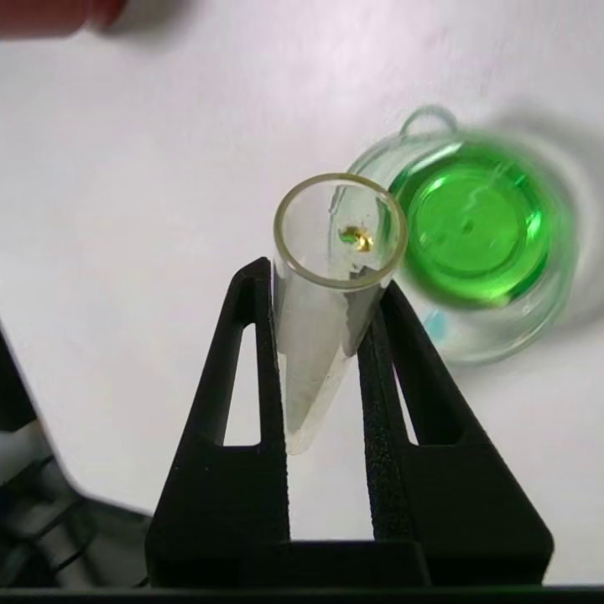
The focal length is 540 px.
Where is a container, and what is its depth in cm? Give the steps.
Pixel: (492, 345)
Opposite edges: (413, 111), (544, 332)
Apparent size = sqrt((544 - 413)^2 + (332 - 111)^2) = 257 px
True size: about 10.6 cm
Depth = focal length * true size / apparent size = 540 * 10.6 / 257 = 22.3 cm
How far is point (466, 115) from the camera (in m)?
0.21
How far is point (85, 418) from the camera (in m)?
0.47
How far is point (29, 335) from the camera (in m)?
0.47
